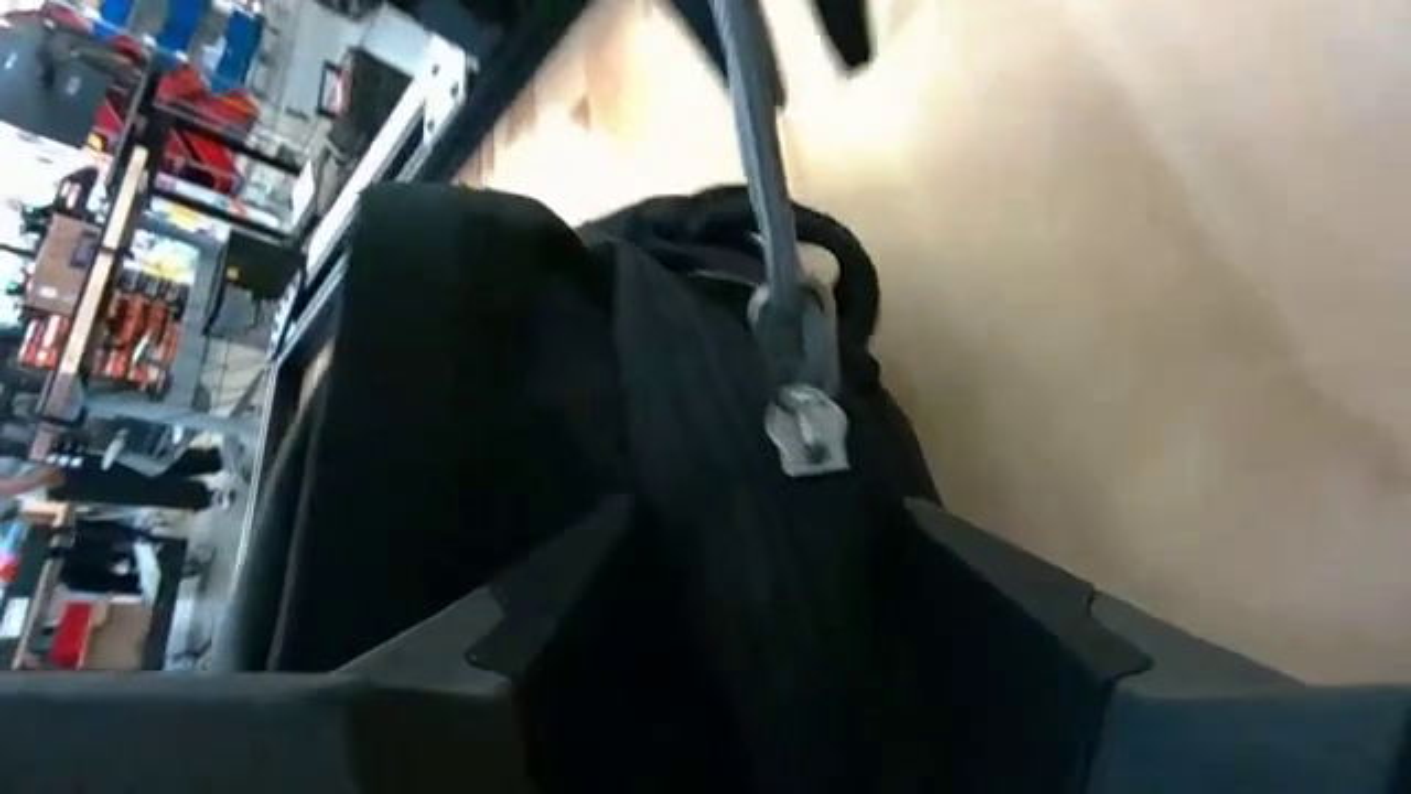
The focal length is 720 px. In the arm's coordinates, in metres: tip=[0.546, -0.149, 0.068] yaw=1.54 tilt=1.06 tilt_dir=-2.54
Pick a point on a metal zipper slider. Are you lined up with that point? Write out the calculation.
Metal zipper slider: pixel (805, 424)
Spot straight below the gripper: (776, 527)
Gap right in the picture ≈ 0.016 m
Gap up in the picture ≈ 0.008 m
Picture right, in the arm's axes = (cos(yaw), sin(yaw)) = (cos(1.54), sin(1.54)) = (0.031, 1.000)
Picture up, in the arm's axes = (-sin(yaw), cos(yaw)) = (-1.000, 0.031)
Move = gap right × picture right + gap up × picture up = 0.016 × (0.031, 1.000) + 0.008 × (-1.000, 0.031) = (-0.008, 0.016) m
New position = tip + move = (0.546, -0.149) + (-0.008, 0.016) = (0.538, -0.133) m
Distance to move = √((-0.008)² + 0.016²) = 0.018 m
Lined up (within 0.02 m)? 0.018 < 0.02, so yes
